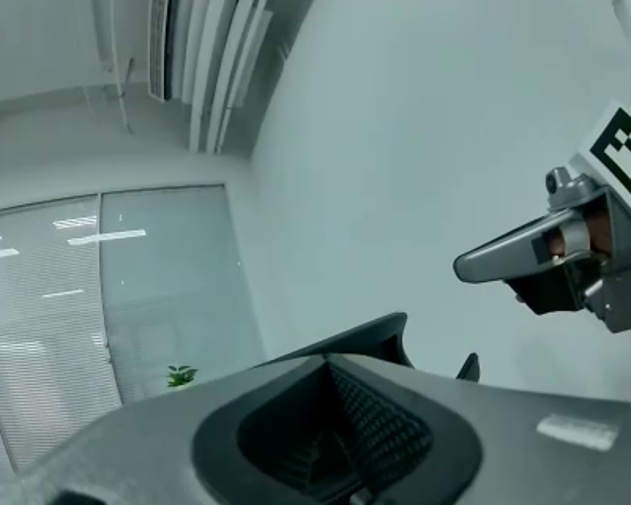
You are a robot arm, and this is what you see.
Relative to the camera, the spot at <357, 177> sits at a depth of 112.0 cm.
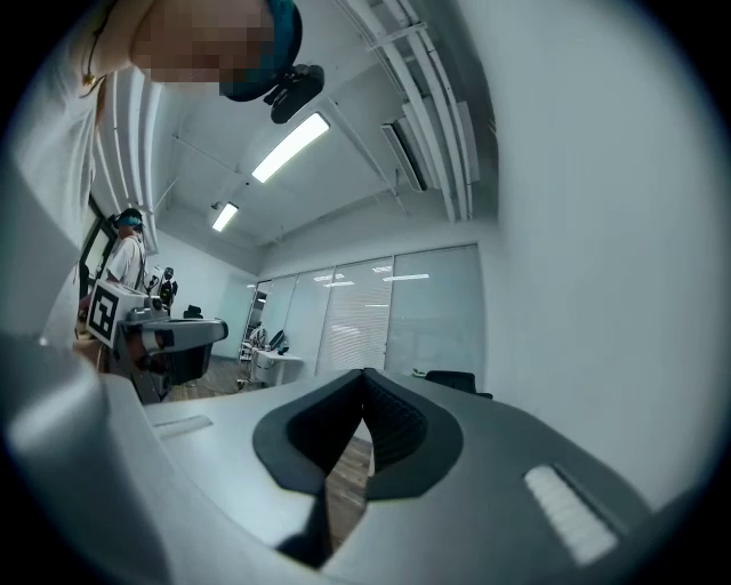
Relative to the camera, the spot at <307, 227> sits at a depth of 395.8 cm.
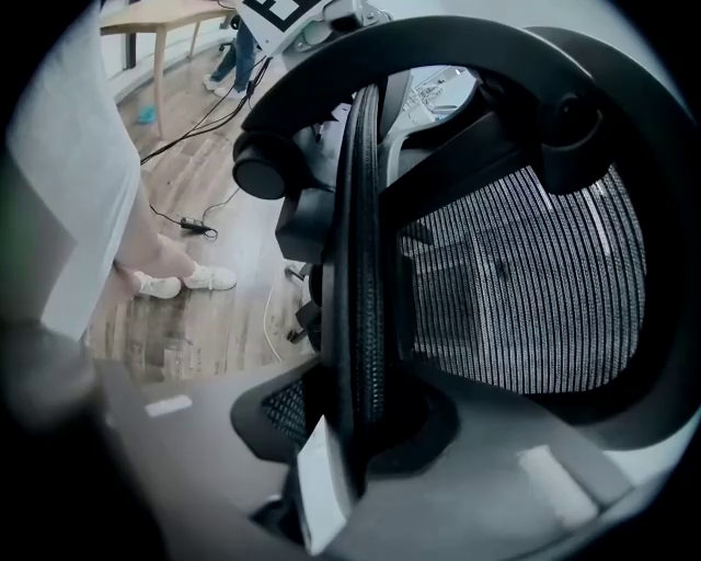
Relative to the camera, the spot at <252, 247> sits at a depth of 86.3 cm.
